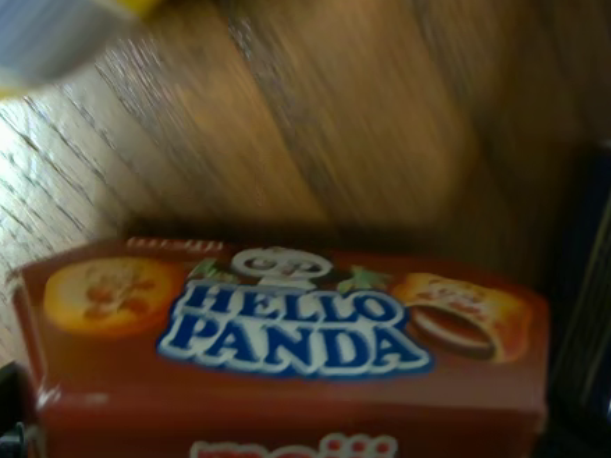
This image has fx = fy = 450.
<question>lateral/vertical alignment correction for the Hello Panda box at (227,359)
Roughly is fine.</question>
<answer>0.00m left / 0.03m up</answer>
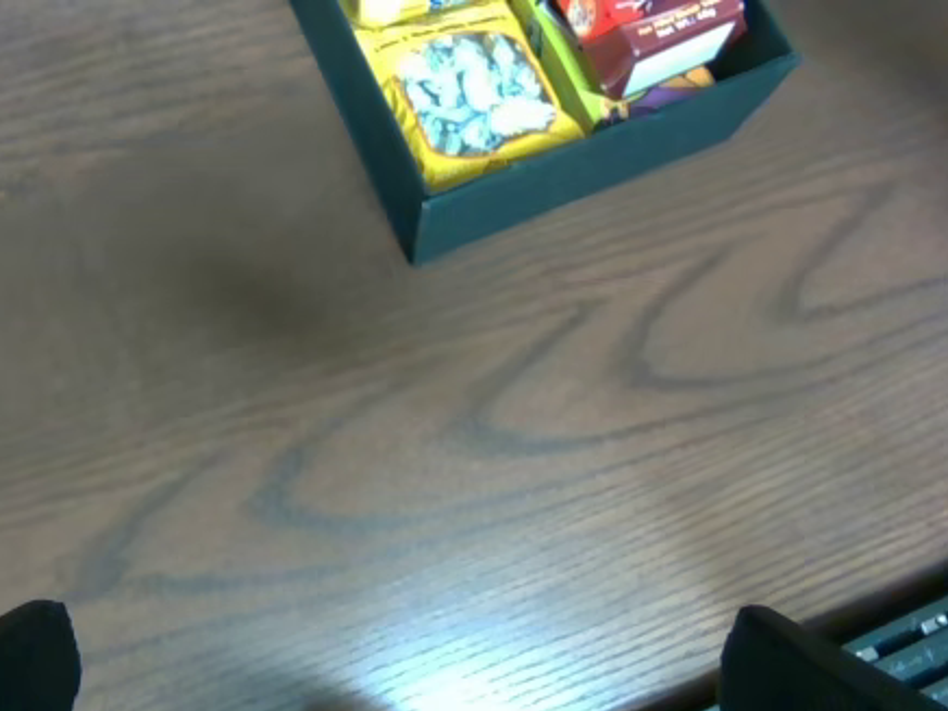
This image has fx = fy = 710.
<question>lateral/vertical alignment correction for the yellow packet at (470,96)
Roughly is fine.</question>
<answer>0.04m right / 0.05m up</answer>
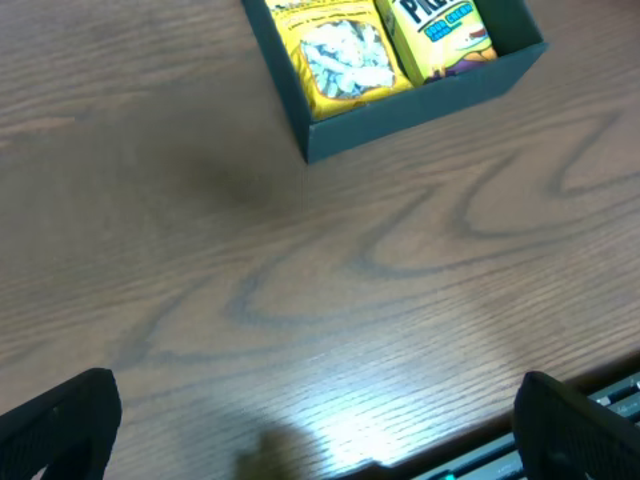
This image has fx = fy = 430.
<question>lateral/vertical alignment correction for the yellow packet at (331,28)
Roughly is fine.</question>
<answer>0.02m right / 0.07m up</answer>
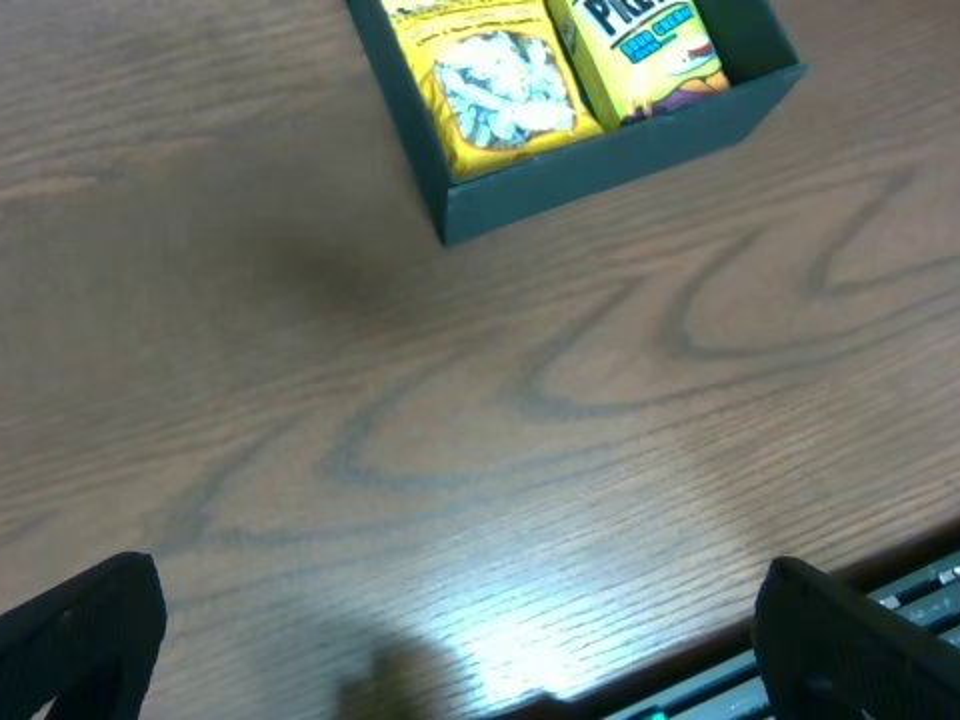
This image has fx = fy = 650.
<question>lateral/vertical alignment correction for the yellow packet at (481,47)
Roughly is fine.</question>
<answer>0.02m right / 0.07m up</answer>
